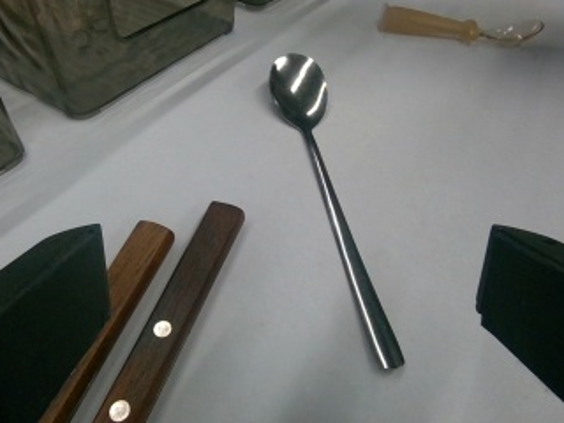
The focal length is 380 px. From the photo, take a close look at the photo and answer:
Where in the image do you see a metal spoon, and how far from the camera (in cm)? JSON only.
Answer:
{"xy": [333, 219], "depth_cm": 18.1}

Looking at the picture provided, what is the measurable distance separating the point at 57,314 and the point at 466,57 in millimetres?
332

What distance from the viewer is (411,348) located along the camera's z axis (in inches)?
5.76

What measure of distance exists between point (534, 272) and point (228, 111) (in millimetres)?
187

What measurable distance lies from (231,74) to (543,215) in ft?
0.641

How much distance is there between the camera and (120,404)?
0.110 m

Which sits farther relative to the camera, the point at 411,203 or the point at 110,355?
the point at 411,203

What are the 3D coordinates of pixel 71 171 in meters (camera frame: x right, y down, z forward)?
(-0.102, -0.019, 0.178)

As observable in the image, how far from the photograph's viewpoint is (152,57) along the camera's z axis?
0.224 meters

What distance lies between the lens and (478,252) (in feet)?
0.593

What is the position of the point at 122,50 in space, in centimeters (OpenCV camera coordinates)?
(-8.6, -8.7, 20.1)

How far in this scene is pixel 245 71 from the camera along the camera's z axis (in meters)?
0.254

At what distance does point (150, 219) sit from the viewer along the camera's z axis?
0.547 feet

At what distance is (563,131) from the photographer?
255mm

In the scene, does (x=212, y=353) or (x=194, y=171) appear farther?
(x=194, y=171)

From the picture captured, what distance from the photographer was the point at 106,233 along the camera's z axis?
0.159 m

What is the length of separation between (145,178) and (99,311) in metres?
0.109

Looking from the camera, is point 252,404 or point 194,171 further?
point 194,171
